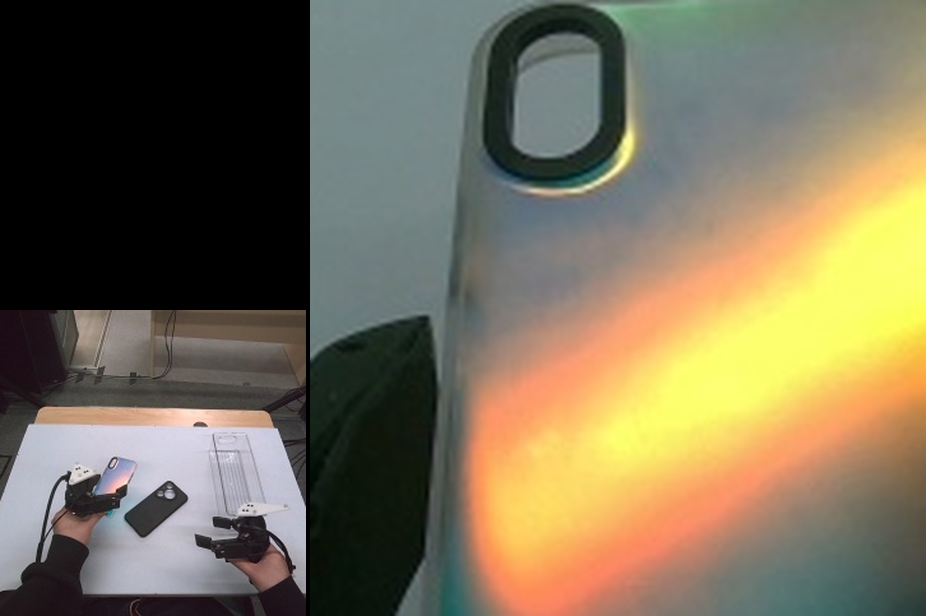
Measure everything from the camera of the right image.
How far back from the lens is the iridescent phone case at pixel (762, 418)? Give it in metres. 0.081
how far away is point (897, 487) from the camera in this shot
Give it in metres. 0.077
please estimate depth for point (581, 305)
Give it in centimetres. 8.7
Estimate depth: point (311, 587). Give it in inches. 2.8
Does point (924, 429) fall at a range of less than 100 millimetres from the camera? Yep
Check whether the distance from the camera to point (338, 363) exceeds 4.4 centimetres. Yep
